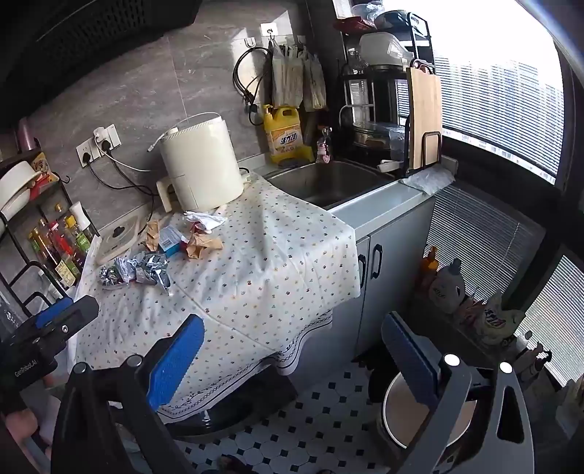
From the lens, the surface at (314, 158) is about eight hundred two millimetres away.
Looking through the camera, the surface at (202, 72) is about five hundred seventy-one millimetres away.
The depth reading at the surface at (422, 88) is four hundred fourteen millimetres.
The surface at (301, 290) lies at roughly four hundred thirty-seven millimetres from the camera.
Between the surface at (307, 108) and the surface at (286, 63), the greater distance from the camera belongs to the surface at (307, 108).
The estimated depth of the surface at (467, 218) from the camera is six hundred forty-nine millimetres.
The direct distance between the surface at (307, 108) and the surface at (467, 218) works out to seven hundred sixty-one millimetres.
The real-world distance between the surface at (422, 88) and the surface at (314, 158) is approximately four hundred eighty-four millimetres.
